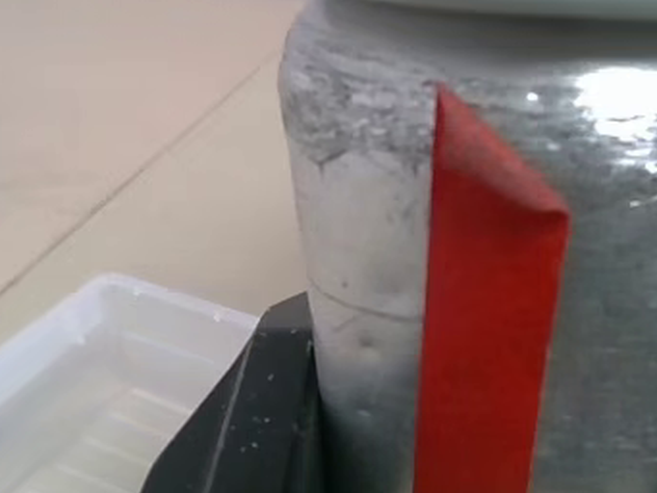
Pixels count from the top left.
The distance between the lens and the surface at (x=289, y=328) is 8 cm.
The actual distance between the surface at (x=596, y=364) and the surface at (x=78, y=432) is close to 24 cm.
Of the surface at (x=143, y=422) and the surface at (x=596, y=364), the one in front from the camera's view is the surface at (x=596, y=364).
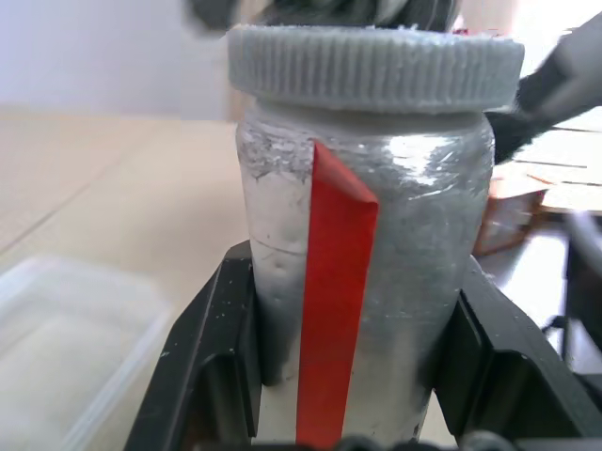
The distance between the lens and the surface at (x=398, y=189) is 5 cm.
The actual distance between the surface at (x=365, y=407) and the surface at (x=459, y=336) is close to 2 cm.
